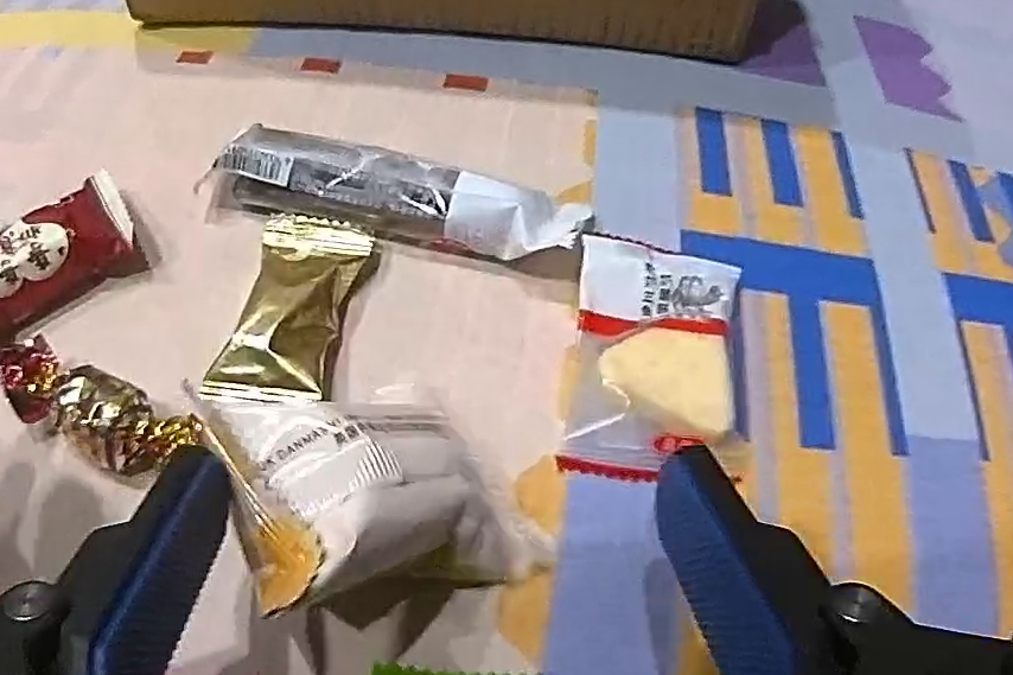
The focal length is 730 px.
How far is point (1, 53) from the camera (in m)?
0.260
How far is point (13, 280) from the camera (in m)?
0.166
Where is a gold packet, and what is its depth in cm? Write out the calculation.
Position in the image: (282, 345)
Endpoints: (247, 297), (340, 330)
Apparent size = √((340 − 247)² + (330 − 297)²) = 99 px
True size ≈ 2.3 cm
Distance = focal length × true size ÷ apparent size = 730 × 2.3 ÷ 99 = 17.0 cm
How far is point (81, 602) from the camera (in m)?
0.073
